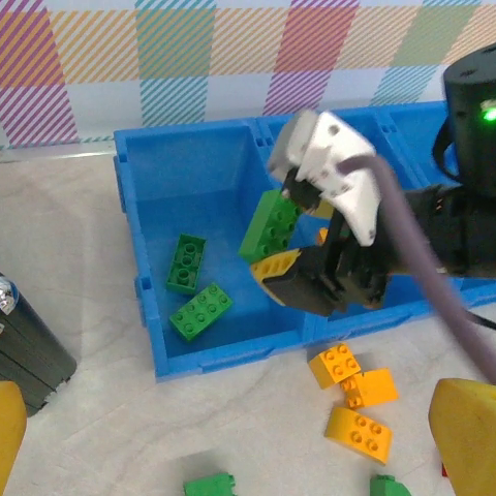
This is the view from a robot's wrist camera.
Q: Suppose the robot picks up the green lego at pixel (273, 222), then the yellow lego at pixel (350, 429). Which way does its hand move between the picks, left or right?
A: right
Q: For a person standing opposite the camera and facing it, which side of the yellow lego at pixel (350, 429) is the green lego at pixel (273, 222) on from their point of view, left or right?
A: right
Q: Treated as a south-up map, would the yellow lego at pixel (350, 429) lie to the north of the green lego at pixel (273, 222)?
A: yes
